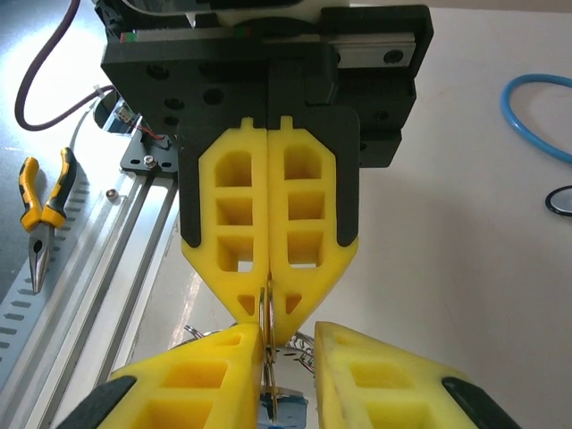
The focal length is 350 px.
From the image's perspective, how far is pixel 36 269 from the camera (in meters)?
0.30

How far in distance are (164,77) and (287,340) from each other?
8.9 centimetres

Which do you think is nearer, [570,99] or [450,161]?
[450,161]

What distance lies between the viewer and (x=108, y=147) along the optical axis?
394mm

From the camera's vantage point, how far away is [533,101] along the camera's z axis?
407mm

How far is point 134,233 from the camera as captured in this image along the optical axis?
0.34 meters

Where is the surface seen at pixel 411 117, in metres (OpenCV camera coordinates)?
(0.146, -0.111, 0.401)

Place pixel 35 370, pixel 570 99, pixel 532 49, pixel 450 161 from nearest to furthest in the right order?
pixel 35 370 < pixel 450 161 < pixel 570 99 < pixel 532 49

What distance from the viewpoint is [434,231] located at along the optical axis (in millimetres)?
325

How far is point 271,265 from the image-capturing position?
0.10 meters

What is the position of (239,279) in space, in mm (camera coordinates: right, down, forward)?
(-12, 18, 99)

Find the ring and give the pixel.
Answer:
(266, 308)

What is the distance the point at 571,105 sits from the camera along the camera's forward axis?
1.318 feet

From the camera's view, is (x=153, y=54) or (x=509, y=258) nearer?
(x=153, y=54)

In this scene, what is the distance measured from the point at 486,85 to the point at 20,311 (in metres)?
0.55

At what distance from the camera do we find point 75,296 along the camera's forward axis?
0.30 metres

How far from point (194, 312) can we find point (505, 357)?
248 mm

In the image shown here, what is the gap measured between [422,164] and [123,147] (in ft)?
1.07
